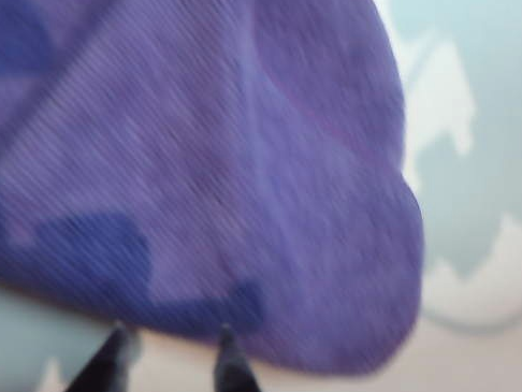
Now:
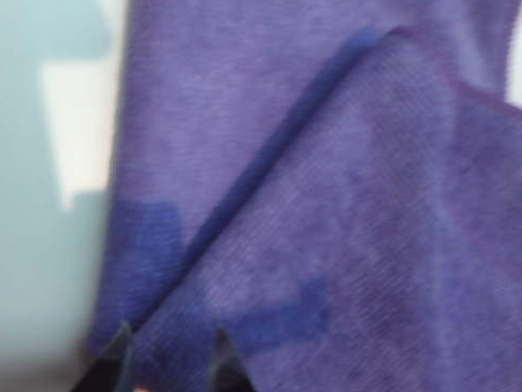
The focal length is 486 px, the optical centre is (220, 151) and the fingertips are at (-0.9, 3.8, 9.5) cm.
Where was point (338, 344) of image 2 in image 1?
[164, 205]
